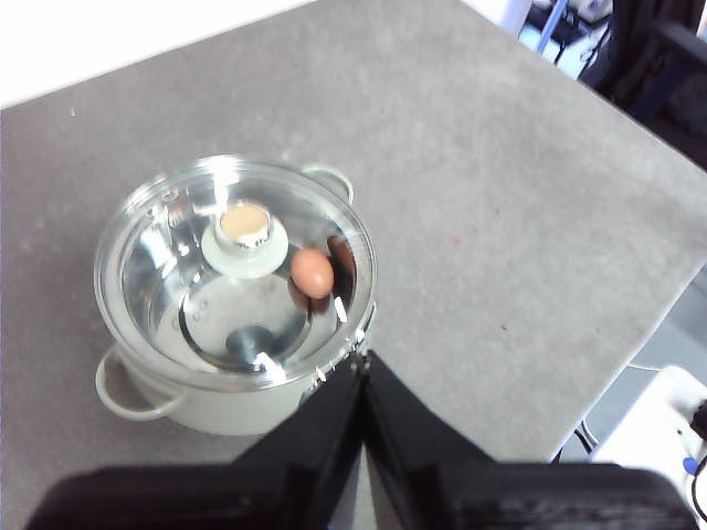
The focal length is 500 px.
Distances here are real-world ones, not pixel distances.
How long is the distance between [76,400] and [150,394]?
119 mm

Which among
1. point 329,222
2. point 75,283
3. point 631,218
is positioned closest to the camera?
point 329,222

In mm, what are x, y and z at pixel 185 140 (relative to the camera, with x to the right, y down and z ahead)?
(-245, -173, 697)

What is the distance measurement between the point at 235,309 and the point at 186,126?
1.040 ft

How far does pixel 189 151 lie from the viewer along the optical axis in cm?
68.8

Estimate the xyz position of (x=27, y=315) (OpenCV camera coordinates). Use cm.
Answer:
(-35.4, 5.3, 53.3)

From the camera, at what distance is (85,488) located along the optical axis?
5.4 cm

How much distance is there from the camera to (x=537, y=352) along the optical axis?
603 millimetres

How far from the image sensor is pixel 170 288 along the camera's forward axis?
1.673 feet

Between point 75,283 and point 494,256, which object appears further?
point 494,256

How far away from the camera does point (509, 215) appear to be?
0.716 meters

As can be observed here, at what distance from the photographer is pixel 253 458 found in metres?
0.079

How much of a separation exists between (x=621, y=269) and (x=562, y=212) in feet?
0.371

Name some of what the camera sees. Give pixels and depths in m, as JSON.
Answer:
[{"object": "seated lid", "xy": [234, 273], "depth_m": 0.406}, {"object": "egg", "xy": [312, 273], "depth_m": 0.522}]

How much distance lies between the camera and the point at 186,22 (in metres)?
0.793

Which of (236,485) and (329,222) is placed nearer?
(236,485)

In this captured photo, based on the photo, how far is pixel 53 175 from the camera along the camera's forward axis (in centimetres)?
63.5

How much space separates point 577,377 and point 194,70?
695 mm
